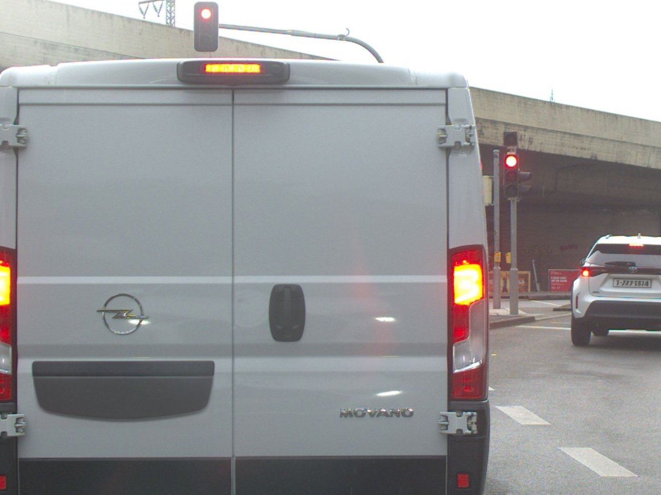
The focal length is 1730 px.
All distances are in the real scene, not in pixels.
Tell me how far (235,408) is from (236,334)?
0.93 ft

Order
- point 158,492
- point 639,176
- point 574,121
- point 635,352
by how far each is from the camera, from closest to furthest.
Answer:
1. point 158,492
2. point 635,352
3. point 574,121
4. point 639,176

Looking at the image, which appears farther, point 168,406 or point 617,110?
point 617,110

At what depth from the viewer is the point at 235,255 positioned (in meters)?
6.68

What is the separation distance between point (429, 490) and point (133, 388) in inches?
47.4

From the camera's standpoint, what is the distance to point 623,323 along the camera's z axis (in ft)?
78.0

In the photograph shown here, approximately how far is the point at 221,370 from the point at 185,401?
18 cm

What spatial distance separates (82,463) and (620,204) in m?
66.7

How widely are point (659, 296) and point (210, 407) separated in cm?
1734

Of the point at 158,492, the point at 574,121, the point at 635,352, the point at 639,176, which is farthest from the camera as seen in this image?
the point at 639,176

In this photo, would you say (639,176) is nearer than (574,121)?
No

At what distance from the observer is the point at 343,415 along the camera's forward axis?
263 inches

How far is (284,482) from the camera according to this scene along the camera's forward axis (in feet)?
21.9

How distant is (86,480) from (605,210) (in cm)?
6673

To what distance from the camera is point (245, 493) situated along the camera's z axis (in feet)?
21.9

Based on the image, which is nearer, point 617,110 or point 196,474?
point 196,474

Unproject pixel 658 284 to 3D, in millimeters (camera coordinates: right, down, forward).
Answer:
(4444, 497, 23363)

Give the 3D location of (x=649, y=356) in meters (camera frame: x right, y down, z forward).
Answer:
(4.08, 1.38, 22.04)

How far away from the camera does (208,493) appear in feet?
21.9

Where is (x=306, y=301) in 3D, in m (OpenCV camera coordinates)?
(-0.09, 0.21, 6.64)

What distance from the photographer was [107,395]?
667cm

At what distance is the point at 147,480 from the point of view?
661cm

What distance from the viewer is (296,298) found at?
22.0ft
